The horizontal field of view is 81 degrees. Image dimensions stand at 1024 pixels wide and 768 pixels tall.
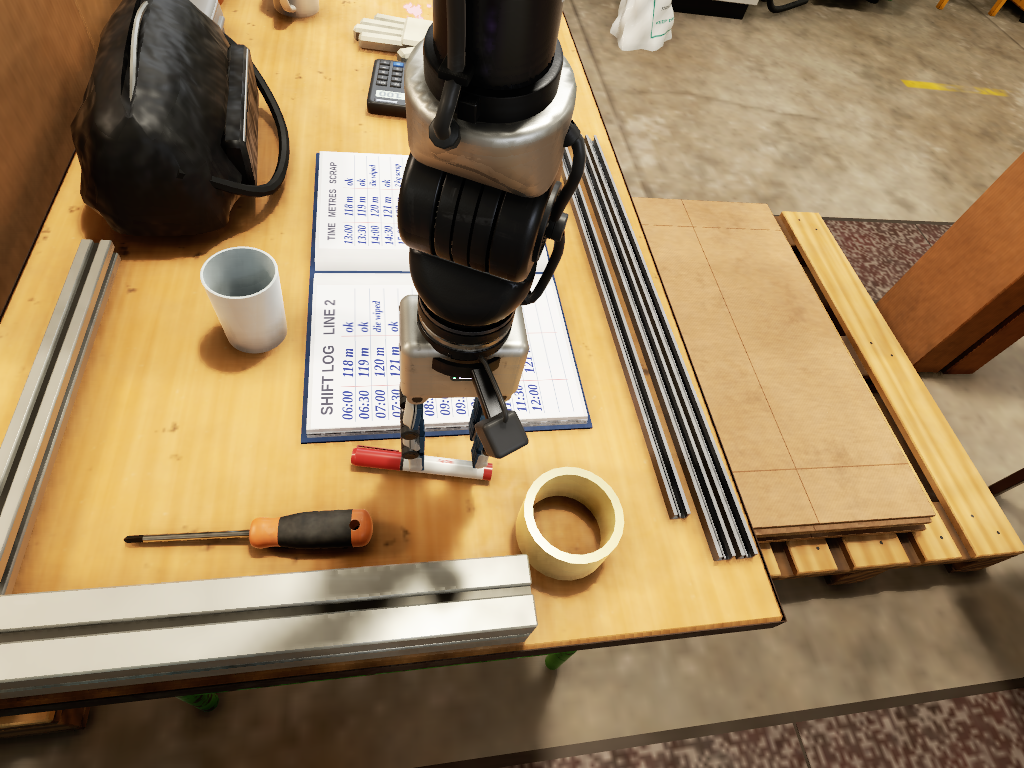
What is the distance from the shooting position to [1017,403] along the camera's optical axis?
188.5cm

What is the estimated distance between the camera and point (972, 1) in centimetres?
399.9

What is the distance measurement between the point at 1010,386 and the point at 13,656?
8.144ft

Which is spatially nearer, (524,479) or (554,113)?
(554,113)

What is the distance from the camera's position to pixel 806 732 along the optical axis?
123.5 centimetres

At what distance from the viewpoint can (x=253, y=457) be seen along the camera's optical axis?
0.565 m

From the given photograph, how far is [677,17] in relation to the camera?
312.4 cm

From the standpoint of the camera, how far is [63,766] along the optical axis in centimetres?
101.9

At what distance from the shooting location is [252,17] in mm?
1008

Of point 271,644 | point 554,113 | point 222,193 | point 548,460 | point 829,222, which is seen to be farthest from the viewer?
point 829,222

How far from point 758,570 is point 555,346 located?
0.313 meters

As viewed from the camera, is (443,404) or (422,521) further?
(443,404)

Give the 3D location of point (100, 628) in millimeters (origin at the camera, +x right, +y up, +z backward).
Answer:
(-291, -173, -419)

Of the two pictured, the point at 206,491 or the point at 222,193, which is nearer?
the point at 206,491

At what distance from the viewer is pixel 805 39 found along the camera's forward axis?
3220 mm

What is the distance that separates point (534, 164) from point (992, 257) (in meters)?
1.894

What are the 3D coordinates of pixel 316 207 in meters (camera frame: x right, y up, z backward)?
(-0.252, 0.228, -0.767)

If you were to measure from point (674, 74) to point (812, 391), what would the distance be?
1.940 metres

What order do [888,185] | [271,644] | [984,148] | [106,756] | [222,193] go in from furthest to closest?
1. [984,148]
2. [888,185]
3. [106,756]
4. [222,193]
5. [271,644]

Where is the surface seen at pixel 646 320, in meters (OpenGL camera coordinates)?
(0.166, 0.078, -0.733)

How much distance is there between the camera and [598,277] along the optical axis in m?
0.762

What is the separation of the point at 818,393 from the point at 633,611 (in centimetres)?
116.7

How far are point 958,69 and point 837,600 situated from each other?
11.229 feet
